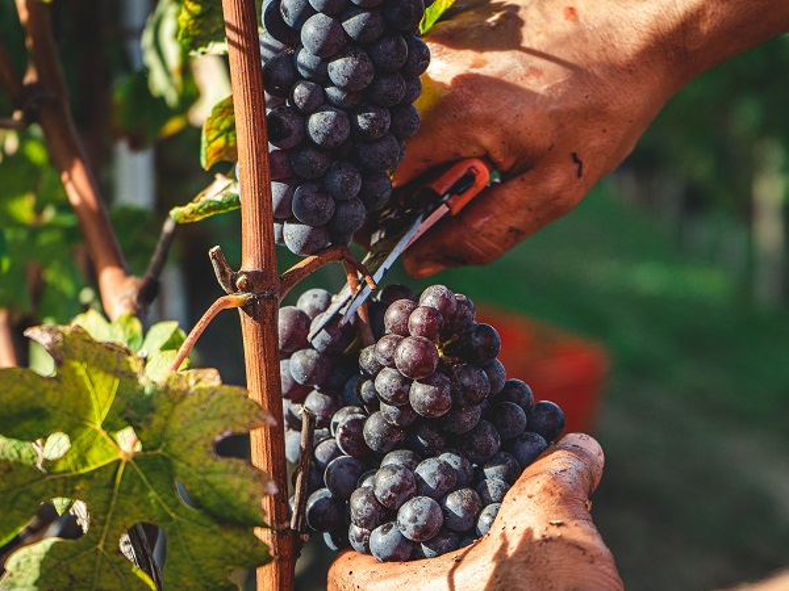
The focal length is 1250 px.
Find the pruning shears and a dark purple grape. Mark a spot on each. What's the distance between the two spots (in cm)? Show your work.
Pruning shears: pixel (412, 225), depth ~ 48.6 cm
Dark purple grape: pixel (420, 519), depth ~ 42.2 cm
Difference in the image plane ~ 10.3 cm
Depth difference = 48.6 - 42.2 = 6.4 cm
Straight-line distance = sqrt(difference in the image plane**2 + depth difference**2) = sqrt(10.3**2 + 6.4**2) = 12.1 cm
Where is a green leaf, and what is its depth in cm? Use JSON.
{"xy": [218, 135], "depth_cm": 48.3}
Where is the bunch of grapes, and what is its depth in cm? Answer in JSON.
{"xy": [412, 427], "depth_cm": 44.5}
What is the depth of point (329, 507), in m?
0.445
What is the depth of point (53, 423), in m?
0.396
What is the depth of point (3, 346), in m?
0.666
